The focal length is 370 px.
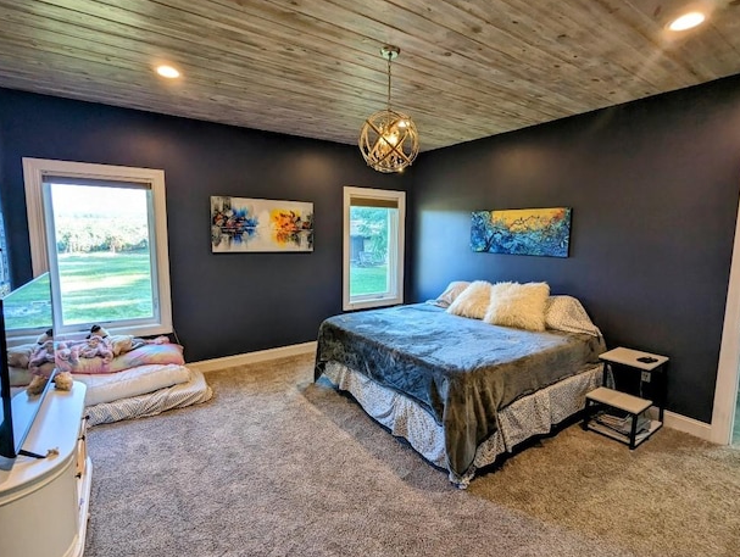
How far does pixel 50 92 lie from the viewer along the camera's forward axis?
2.89 meters

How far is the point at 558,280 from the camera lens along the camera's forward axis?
12.0 ft

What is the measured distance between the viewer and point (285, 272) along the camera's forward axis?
4.36m

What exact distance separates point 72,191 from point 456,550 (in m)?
3.88

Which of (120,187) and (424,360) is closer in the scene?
(424,360)

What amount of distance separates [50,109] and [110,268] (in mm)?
1376

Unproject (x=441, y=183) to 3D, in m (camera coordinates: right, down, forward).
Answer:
(0.92, -1.22, 4.80)

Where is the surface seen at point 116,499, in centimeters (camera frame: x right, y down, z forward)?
(-139, 121, 203)

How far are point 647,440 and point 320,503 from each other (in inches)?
93.6

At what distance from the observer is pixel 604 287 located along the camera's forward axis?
3.33 metres

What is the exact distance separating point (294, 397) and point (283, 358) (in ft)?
3.55

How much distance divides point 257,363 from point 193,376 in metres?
0.82

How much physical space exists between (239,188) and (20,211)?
1.79m

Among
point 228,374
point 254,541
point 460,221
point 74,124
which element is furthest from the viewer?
point 460,221

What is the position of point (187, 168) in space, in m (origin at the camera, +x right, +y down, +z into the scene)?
(-1.80, -1.08, 3.64)

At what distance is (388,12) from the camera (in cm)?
180

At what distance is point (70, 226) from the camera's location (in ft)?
10.6

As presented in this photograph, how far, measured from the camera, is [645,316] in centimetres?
307

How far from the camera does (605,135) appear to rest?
10.6 ft

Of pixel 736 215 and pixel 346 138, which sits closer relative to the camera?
pixel 736 215

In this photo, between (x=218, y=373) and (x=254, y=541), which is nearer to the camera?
(x=254, y=541)

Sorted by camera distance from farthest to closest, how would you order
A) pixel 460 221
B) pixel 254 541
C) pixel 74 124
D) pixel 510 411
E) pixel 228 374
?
pixel 460 221 → pixel 228 374 → pixel 74 124 → pixel 510 411 → pixel 254 541

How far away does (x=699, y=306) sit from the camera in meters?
2.78
